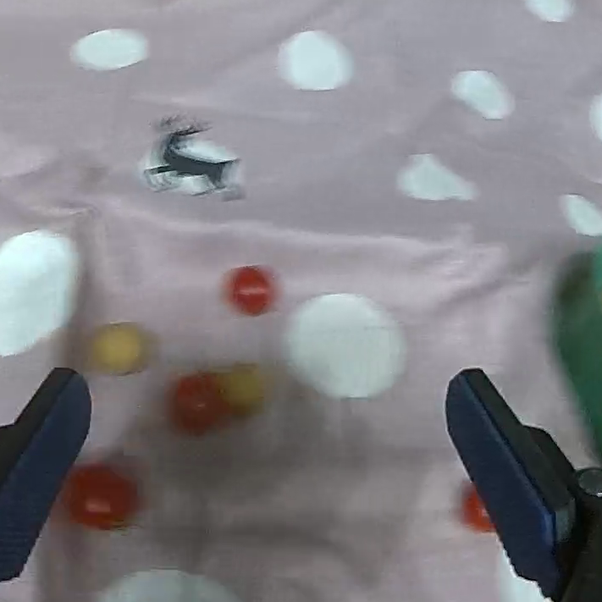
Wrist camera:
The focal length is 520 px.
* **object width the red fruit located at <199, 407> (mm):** 28
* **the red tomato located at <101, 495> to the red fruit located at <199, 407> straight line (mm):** 62
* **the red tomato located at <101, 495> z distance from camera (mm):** 183
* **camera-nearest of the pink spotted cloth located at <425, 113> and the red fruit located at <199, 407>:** red fruit
